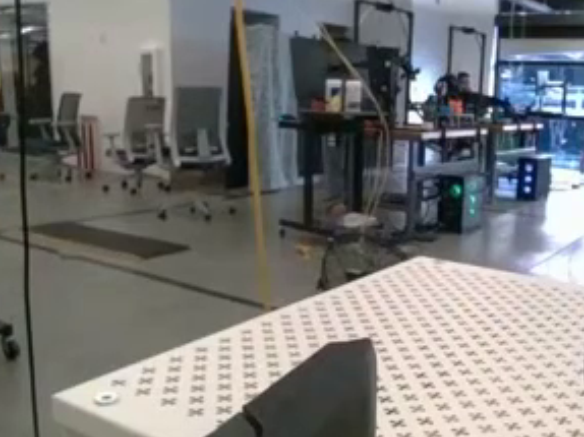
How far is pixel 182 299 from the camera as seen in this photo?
344.5cm

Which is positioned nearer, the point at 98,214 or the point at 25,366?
the point at 25,366

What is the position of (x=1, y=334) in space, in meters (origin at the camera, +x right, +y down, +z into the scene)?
(-1.144, 0.470, 2.888)

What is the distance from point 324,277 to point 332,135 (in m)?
0.972

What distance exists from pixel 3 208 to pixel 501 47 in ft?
11.999

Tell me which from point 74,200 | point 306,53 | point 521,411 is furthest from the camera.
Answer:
point 74,200

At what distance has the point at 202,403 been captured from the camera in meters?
0.285

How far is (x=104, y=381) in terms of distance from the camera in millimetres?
312

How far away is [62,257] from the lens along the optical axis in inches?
167.08

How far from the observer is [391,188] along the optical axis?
4330mm

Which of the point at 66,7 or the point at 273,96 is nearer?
the point at 273,96

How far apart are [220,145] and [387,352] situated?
5.266 metres

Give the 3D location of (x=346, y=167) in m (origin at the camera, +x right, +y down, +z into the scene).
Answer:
(0.361, -0.319, 4.165)

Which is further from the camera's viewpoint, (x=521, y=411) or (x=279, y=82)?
(x=279, y=82)

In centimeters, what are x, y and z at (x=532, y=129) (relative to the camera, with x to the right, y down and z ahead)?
(175.0, -65.7, 459.3)

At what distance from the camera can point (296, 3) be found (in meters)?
5.248

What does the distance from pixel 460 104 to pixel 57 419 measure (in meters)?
4.532

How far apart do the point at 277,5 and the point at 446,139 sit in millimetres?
1867

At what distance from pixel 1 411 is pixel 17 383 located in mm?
214

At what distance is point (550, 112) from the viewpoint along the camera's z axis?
462.0 cm

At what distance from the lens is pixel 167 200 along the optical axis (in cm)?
551.6

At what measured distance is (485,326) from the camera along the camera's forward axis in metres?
0.350

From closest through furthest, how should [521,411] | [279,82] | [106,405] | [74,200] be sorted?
[521,411]
[106,405]
[279,82]
[74,200]
